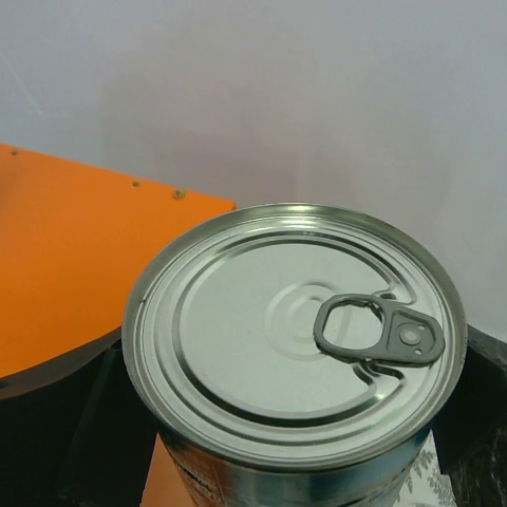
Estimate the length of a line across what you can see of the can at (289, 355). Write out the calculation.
Real size ≈ 7.8 cm
Opposite edges: (125, 355), (464, 355)
Size in pixels = 464 − 125 = 339 px
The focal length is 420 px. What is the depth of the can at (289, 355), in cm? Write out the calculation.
Depth = focal length × real size / size in pixels = 420 × 7.8 / 339 = 9.7 cm
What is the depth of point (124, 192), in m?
0.268
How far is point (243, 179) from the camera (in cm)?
49.9
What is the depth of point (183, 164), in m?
0.512
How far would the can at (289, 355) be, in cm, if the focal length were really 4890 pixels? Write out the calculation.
Depth = focal length × real size / size in pixels = 4890 × 7.8 / 339 = 112.5 cm
